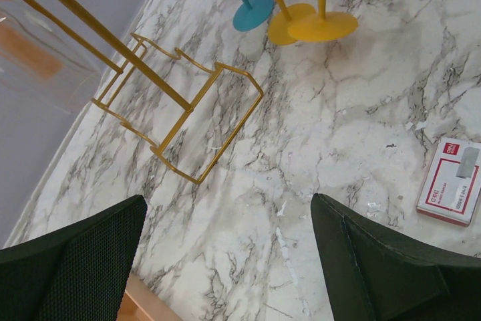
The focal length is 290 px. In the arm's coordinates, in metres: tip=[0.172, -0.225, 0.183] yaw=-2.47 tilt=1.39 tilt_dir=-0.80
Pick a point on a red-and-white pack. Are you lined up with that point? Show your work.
Red-and-white pack: pixel (462, 157)
Spot straight below the gripper: (320, 254)
Gap right in the picture: about 0.135 m
Gap up in the picture: about 0.062 m
Picture right, in the arm's axes = (cos(yaw), sin(yaw)) = (cos(-2.47), sin(-2.47)) = (-0.783, -0.622)
Picture up, in the arm's axes = (-sin(yaw), cos(yaw)) = (0.622, -0.783)
Move = gap right * picture right + gap up * picture up = 0.135 * (-0.783, -0.622) + 0.062 * (0.622, -0.783) = (-0.067, -0.133) m
Goal = tip + move = (0.172, -0.225) + (-0.067, -0.133) = (0.105, -0.358) m
Length of the move = sqrt((-0.067)^2 + (-0.133)^2) = 0.149 m
Lined up (within 0.02 m)? 0.149 >= 0.02, so no
